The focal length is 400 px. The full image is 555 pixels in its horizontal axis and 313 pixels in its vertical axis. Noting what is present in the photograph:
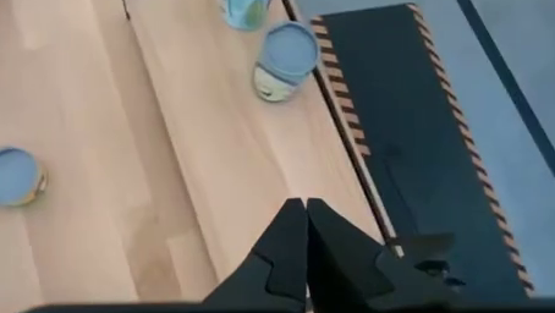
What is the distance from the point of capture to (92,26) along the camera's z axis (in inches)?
20.30

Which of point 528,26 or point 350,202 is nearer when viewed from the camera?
point 350,202

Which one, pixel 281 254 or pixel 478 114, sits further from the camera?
pixel 478 114

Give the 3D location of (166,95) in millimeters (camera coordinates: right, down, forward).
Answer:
(-132, -72, 468)

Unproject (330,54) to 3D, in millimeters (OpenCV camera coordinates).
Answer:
(208, -402, 1560)

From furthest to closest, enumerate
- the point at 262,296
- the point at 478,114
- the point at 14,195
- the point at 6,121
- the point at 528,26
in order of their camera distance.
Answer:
the point at 528,26 → the point at 478,114 → the point at 6,121 → the point at 14,195 → the point at 262,296

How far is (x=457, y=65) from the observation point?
171.6 centimetres

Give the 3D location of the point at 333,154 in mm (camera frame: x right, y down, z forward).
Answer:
(68, -2, 492)

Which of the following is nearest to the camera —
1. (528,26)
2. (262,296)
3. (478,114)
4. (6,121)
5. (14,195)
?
(262,296)

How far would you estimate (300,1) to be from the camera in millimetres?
1627

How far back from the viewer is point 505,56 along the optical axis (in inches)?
70.45

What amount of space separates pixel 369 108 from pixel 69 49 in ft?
3.965

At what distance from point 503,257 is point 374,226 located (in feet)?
4.217

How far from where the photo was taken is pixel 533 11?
6.248 ft

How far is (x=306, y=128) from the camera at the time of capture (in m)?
0.494

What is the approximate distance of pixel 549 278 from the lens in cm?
155.5

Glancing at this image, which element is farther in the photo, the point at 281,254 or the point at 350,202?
the point at 350,202

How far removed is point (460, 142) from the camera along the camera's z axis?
1.585 meters

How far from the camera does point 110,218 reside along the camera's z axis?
0.460 m

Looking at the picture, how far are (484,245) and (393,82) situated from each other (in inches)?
27.70

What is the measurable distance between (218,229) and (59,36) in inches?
12.96

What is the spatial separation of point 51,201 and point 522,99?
1885 mm

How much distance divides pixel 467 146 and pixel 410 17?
59.2 centimetres
